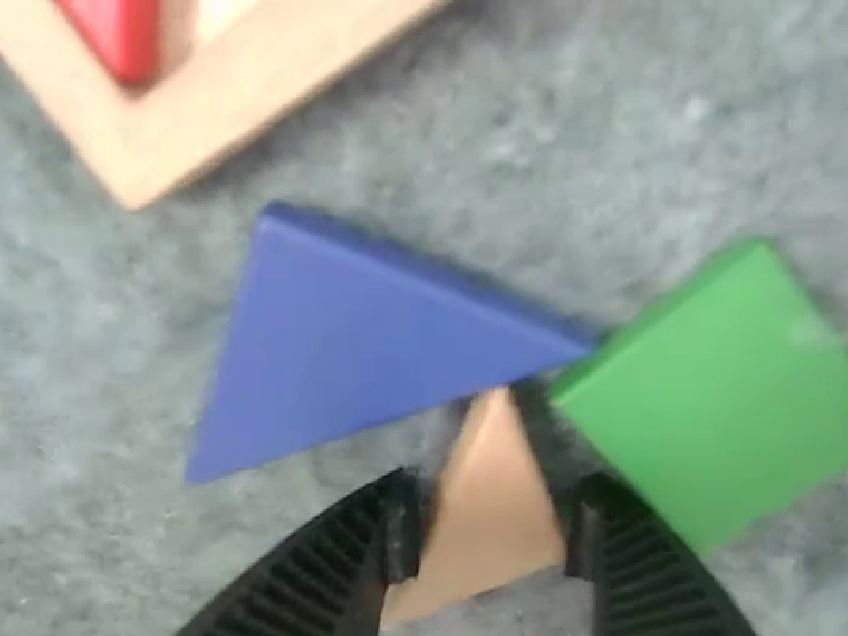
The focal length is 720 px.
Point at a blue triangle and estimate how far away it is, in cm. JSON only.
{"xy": [355, 333], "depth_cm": 10.3}
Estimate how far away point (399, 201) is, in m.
0.10
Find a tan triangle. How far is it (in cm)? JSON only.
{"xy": [495, 530], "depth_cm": 12.4}
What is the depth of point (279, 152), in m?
0.10
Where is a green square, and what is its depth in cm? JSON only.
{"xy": [726, 402], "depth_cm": 10.9}
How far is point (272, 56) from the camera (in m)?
0.09
